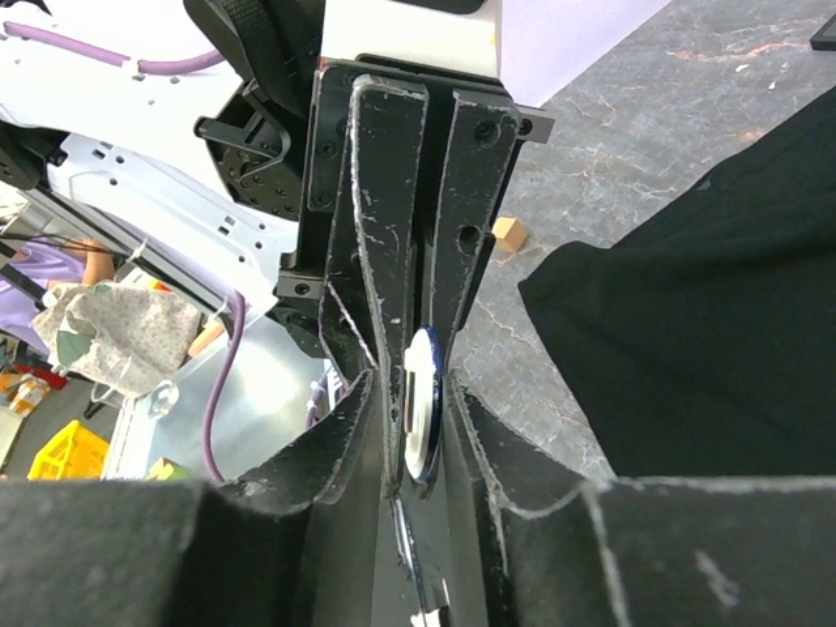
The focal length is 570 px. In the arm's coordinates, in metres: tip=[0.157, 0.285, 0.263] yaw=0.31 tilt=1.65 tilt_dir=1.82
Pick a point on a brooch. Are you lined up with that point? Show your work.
Brooch: pixel (423, 399)
Spot straight below the gripper: (694, 618)
Error right in the picture ≈ -0.004 m
Error up in the picture ≈ 0.002 m
Picture right, in the arm's axes = (cos(yaw), sin(yaw)) = (cos(0.31), sin(0.31)) = (0.952, 0.305)
Picture up, in the arm's axes = (-sin(yaw), cos(yaw)) = (-0.305, 0.952)
Move = error right × picture right + error up × picture up = -0.004 × (0.952, 0.305) + 0.002 × (-0.305, 0.952) = (-0.004, 0.001) m
Goal = tip + move = (0.157, 0.285) + (-0.004, 0.001) = (0.153, 0.286) m
Length of the move = √((-0.004)² + 0.001²) = 0.004 m
Lined up (within 0.02 m)? 0.004 < 0.02, so yes
